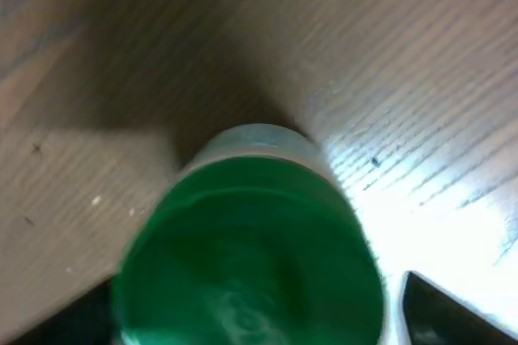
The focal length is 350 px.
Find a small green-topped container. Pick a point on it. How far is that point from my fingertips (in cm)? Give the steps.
Where the fingertips would meet: pixel (256, 304), depth ≈ 9.5 cm
Small green-topped container: pixel (249, 285), depth ≈ 7.8 cm
Forward = object depth − fingertip depth = 7.8 − 9.5 = -1.7 cm
Right of the fingertips ≈ -0.1 cm
Down from the fingertips ≈ -1.1 cm
Distance = √(forward² + right² + down²) = √((-1.7)² + (-0.1)² + (-1.1)²) = 2.0 cm
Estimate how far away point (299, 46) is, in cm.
14.3
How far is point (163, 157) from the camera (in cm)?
16.0
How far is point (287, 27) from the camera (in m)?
0.14
